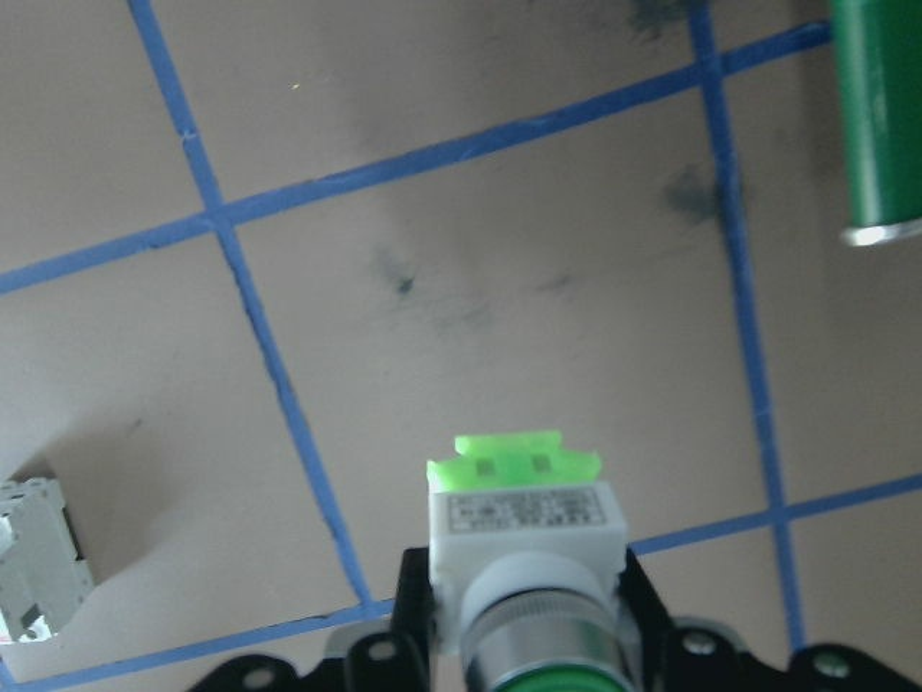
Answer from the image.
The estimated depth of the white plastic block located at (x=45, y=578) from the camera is 14 in.
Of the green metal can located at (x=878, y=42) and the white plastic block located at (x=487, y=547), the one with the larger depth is the green metal can.
